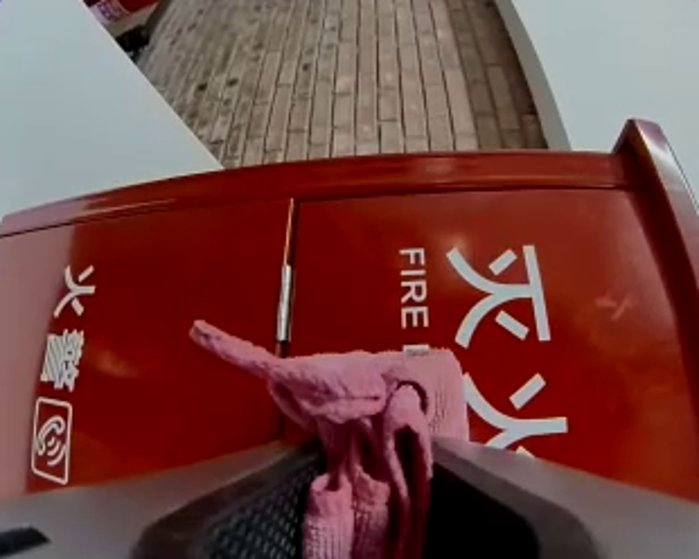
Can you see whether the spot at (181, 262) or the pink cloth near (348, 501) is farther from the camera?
Checking the spot at (181, 262) against the pink cloth near (348, 501), the farther from the camera turns out to be the spot at (181, 262).
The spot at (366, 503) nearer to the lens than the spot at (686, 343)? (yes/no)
Yes
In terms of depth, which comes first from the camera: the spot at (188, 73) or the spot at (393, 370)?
Comparing how far the spot at (188, 73) and the spot at (393, 370) are from the camera, the nearer is the spot at (393, 370).
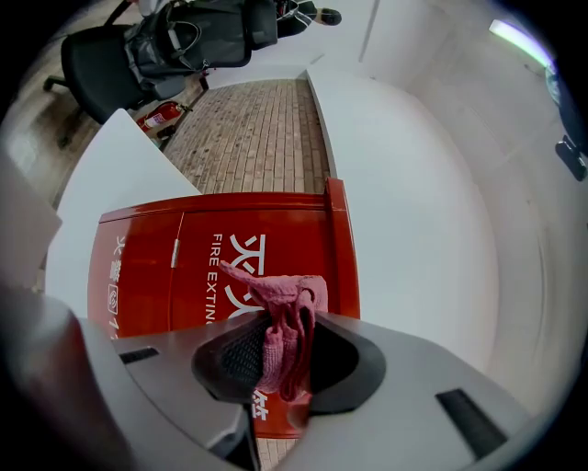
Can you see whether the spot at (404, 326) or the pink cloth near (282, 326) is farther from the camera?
Checking the spot at (404, 326) against the pink cloth near (282, 326), the farther from the camera turns out to be the spot at (404, 326).
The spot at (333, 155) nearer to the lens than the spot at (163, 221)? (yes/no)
No
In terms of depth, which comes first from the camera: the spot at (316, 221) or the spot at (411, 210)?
Comparing how far the spot at (316, 221) and the spot at (411, 210) are from the camera, the nearer is the spot at (316, 221).
